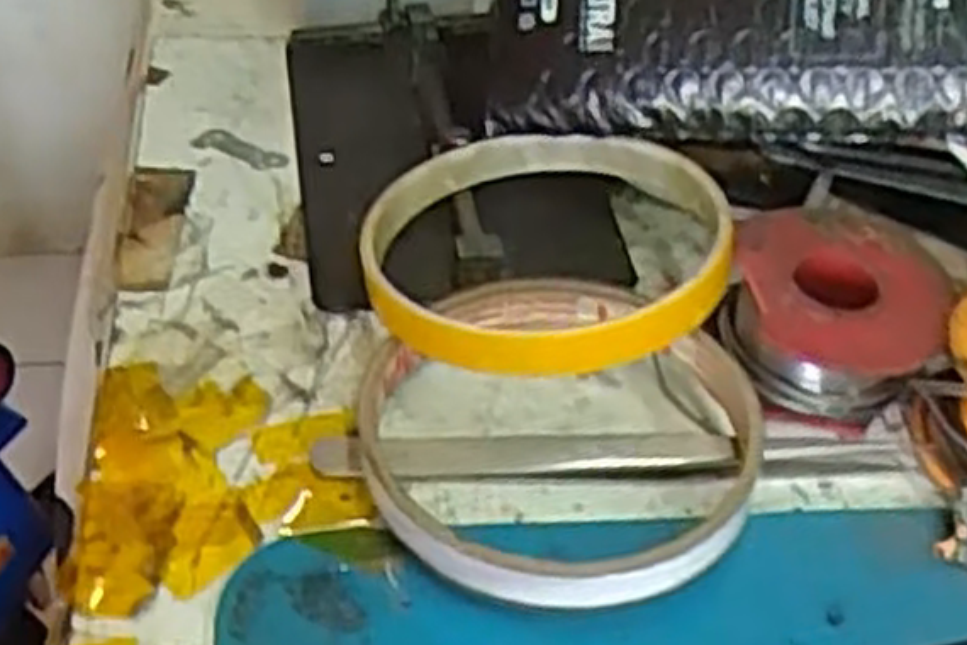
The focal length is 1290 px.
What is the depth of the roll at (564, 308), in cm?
26.7
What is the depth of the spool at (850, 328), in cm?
29.0
